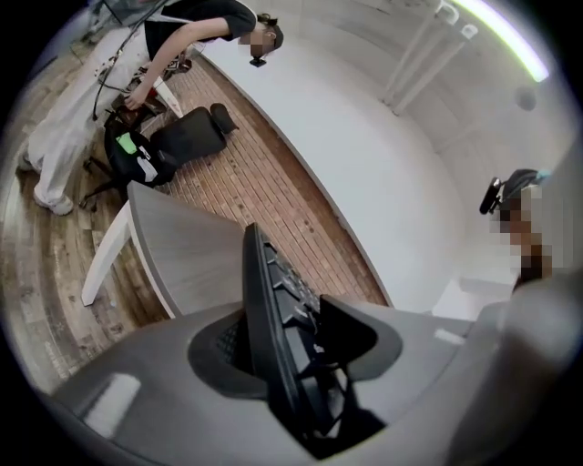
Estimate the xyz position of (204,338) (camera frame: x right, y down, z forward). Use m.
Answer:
(-0.043, 0.052, 0.050)

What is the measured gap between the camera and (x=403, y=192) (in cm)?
62.3

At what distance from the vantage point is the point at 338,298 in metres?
0.10

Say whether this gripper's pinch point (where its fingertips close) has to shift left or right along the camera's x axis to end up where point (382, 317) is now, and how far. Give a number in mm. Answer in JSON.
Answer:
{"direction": "right", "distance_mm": 42}

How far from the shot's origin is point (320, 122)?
47.6cm

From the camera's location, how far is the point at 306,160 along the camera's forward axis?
52.2cm

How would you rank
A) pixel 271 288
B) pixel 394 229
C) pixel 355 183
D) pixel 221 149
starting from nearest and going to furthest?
1. pixel 271 288
2. pixel 221 149
3. pixel 355 183
4. pixel 394 229

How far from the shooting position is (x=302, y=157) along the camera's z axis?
52.0 centimetres

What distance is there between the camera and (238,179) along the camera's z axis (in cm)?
49.7

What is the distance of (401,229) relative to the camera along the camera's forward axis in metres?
0.66

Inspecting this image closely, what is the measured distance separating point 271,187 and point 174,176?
1.278ft

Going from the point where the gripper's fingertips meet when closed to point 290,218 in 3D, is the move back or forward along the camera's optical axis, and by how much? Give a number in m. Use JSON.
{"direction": "forward", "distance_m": 0.526}

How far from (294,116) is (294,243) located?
0.57m

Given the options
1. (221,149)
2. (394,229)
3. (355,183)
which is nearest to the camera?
(221,149)

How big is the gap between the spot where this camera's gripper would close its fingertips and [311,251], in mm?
586

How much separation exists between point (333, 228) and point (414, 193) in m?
0.54

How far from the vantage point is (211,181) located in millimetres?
460

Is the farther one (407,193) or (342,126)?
(407,193)

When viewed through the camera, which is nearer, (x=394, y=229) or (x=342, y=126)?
(x=342, y=126)

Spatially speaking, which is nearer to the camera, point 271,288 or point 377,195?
point 271,288

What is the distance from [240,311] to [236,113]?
0.61 metres

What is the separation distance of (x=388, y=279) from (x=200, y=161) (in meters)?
1.12

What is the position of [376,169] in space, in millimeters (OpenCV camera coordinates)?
(403, -303, 569)

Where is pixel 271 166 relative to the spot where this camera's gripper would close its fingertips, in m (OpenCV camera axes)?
(-0.096, -0.327, 0.418)

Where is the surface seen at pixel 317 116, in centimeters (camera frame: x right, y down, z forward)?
(10.1, -48.7, 46.7)

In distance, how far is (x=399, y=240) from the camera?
667 millimetres

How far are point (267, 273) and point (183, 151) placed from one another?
56.6 centimetres
